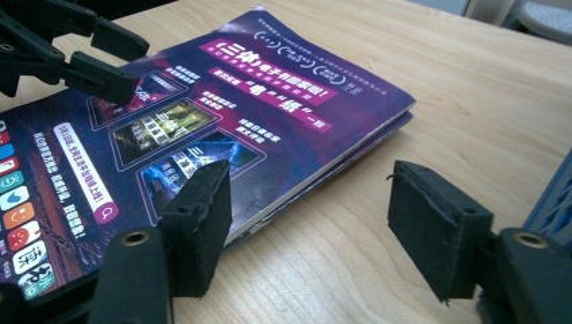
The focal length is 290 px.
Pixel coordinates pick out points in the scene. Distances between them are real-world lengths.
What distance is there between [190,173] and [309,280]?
8.6cm

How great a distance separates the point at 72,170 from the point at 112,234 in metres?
0.056

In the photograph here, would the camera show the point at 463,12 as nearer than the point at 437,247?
No

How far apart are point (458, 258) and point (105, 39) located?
11.20 inches

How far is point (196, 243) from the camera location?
6.8 cm

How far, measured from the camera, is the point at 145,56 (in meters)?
0.247

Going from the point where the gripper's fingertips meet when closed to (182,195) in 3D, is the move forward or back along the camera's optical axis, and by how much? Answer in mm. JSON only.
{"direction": "back", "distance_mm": 35}

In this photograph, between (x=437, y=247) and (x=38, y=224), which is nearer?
(x=437, y=247)

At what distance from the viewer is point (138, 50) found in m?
0.250

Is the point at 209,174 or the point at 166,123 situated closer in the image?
the point at 209,174

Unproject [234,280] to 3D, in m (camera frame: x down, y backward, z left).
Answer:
(0.062, -0.153, 0.027)

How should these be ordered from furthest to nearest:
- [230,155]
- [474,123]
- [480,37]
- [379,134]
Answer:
[480,37], [474,123], [379,134], [230,155]

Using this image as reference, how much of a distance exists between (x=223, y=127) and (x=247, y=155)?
0.030m

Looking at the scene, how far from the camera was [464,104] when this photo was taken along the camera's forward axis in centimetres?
24.9

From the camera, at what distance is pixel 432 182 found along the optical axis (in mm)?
83

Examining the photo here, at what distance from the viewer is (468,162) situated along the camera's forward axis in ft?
0.675

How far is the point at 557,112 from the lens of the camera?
23.9 centimetres

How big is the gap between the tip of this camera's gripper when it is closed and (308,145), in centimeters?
7.0

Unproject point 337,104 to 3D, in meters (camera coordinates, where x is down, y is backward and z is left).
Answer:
(-0.039, -0.202, -0.036)

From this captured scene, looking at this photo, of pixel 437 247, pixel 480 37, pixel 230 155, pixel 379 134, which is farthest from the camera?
pixel 480 37

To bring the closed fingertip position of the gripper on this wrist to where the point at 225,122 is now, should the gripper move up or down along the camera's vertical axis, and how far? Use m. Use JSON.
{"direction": "up", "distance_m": 0.033}

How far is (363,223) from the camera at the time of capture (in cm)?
17.4

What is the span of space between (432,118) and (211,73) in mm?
182

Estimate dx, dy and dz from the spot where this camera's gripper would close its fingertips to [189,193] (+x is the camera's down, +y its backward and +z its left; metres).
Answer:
(0.002, 0.035, 0.034)

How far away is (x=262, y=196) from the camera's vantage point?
15.5 cm

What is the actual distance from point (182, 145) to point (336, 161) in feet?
0.309

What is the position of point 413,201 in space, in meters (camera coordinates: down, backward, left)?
(0.012, -0.087, -0.038)
